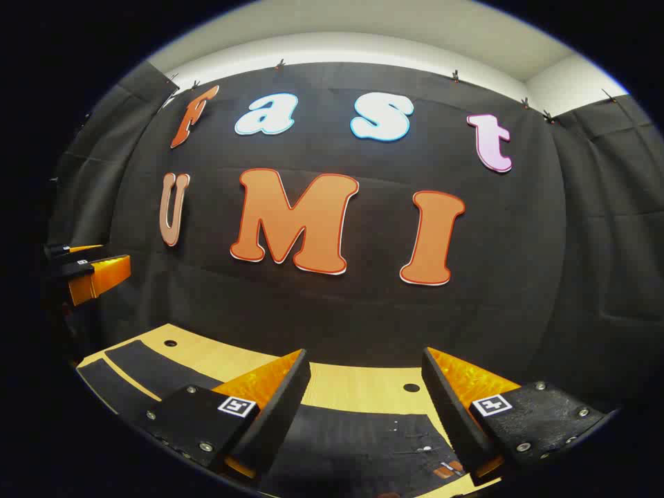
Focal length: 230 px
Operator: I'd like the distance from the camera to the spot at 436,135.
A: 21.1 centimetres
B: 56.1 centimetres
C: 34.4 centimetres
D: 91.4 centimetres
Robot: B: 56.1 centimetres
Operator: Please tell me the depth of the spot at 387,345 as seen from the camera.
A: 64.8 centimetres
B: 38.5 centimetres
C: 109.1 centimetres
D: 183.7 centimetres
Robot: A: 64.8 centimetres
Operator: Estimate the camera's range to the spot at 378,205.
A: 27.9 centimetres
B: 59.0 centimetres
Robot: B: 59.0 centimetres
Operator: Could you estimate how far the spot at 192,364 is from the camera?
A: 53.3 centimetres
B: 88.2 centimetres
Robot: A: 53.3 centimetres
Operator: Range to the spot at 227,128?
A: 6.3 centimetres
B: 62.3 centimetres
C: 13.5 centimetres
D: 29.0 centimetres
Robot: B: 62.3 centimetres
